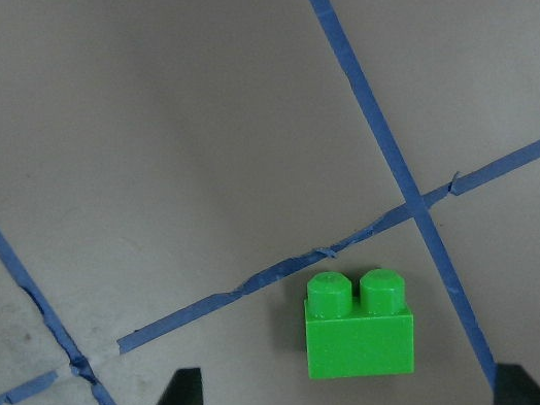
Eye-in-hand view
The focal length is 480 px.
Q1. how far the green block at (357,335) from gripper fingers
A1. 121 mm

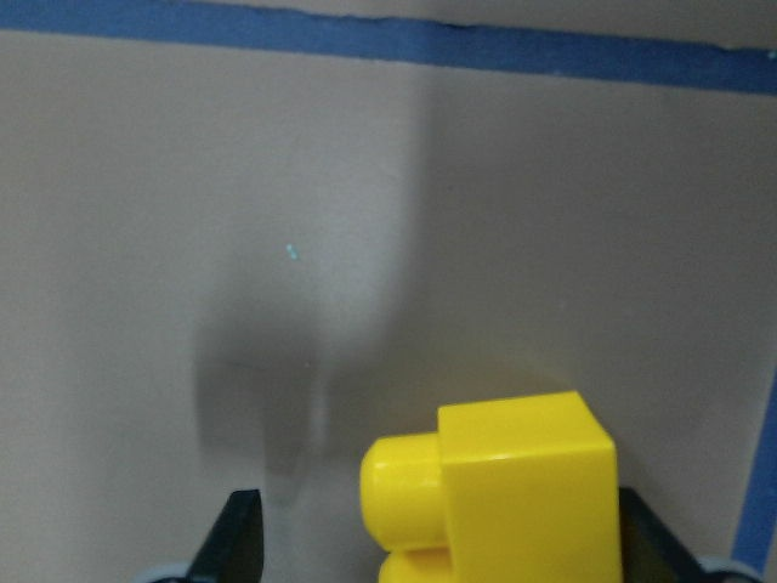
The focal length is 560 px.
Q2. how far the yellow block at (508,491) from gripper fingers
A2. 42 mm

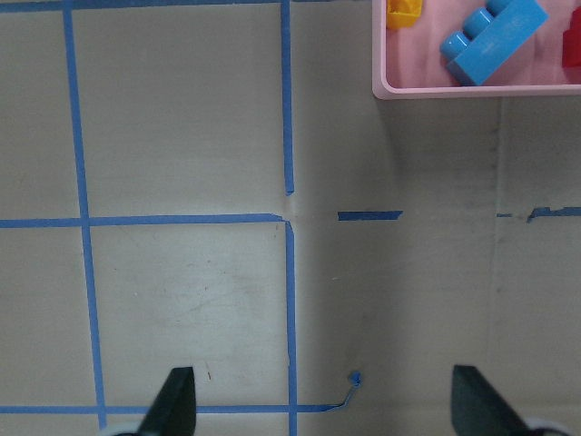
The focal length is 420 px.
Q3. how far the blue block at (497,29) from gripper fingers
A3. 408 mm

